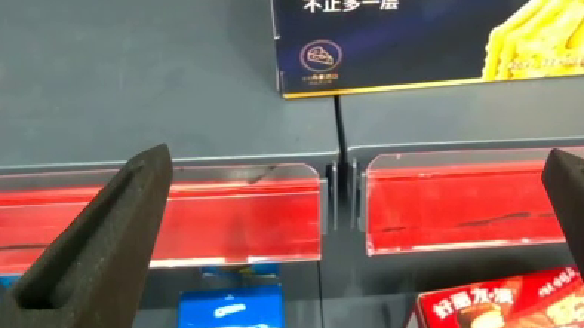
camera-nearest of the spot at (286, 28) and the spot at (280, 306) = The spot at (286, 28)
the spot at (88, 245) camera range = 9.0cm
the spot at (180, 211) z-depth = 19.8cm
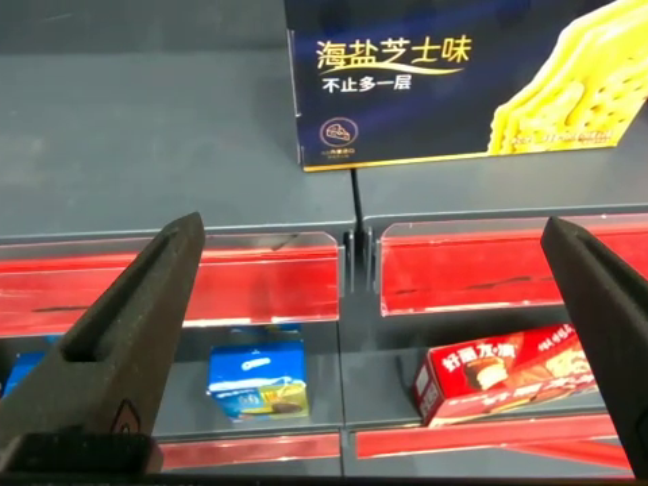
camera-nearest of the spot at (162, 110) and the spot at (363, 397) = The spot at (162, 110)
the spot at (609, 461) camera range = 48.0cm
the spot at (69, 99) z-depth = 25.2cm
